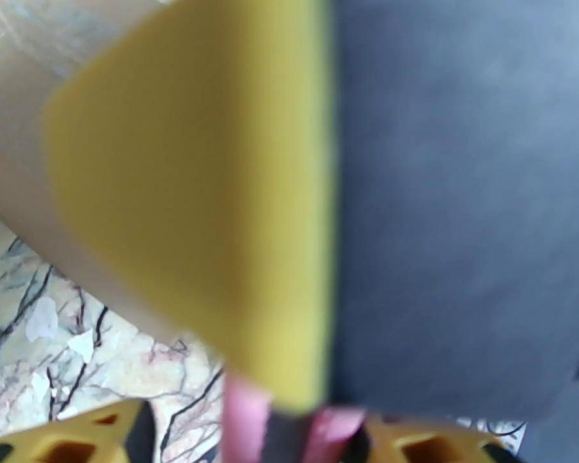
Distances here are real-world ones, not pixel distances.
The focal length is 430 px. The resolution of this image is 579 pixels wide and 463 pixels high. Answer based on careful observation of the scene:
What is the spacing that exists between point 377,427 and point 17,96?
19.6cm

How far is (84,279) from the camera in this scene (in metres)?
0.263

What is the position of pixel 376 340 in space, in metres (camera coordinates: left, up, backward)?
(-0.007, -0.009, -0.033)

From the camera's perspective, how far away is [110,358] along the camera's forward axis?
11.25 inches

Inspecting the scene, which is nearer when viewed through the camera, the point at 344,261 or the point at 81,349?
the point at 344,261

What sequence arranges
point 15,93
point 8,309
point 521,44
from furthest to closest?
point 8,309, point 15,93, point 521,44

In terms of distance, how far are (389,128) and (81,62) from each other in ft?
0.658

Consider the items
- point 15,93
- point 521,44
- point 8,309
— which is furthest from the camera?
point 8,309

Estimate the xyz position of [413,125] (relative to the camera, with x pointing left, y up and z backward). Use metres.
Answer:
(-0.008, 0.007, -0.027)

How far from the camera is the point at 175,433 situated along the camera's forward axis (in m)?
0.280

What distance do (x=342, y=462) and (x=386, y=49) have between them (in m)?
0.092

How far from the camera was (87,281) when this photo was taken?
0.259 meters

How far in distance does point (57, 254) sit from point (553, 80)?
0.920ft

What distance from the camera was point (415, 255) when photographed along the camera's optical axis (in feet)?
0.099

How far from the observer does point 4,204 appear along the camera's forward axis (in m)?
0.231

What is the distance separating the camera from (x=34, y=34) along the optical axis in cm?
17.7

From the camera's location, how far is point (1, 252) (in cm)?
28.1

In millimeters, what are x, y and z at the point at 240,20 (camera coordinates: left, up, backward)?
(3, 14, -26)

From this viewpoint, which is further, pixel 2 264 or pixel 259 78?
pixel 2 264

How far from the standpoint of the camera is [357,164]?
0.027 m

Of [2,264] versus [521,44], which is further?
[2,264]

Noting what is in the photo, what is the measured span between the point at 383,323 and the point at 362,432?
57 mm

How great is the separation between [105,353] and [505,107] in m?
0.314
